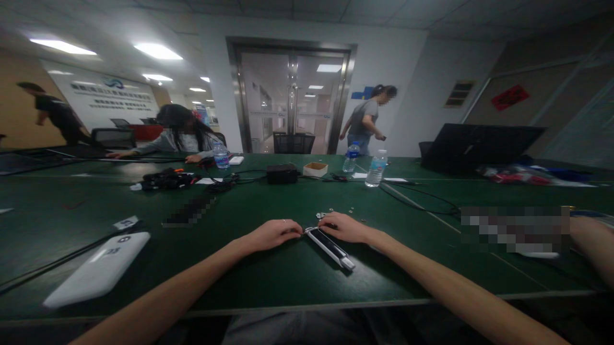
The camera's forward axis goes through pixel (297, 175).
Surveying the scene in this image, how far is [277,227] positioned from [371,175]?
524 mm

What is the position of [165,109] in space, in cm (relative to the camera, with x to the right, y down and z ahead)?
(-89.3, -59.0, 102.9)

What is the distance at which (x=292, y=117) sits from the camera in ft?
8.727

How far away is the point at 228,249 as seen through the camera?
0.951ft

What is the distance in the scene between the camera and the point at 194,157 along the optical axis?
0.982 meters

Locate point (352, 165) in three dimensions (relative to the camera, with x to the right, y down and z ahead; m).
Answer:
(0.316, -0.075, 0.871)

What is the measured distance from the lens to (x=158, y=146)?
1.295 meters

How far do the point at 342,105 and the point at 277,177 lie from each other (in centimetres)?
268.3

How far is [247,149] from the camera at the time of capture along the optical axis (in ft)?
9.982

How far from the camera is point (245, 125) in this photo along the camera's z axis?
2.798 meters

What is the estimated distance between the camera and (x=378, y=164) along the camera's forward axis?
2.150 ft

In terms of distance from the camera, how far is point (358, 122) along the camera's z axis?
5.861ft

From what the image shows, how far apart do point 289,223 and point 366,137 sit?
1.823 metres

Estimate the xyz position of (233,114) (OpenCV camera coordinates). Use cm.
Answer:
(-106.4, -135.3, 254.9)

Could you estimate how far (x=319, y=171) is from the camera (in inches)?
31.22

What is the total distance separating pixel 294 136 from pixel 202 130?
177.5 centimetres

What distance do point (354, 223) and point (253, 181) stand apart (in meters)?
0.500

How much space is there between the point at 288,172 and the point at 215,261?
48.5 centimetres
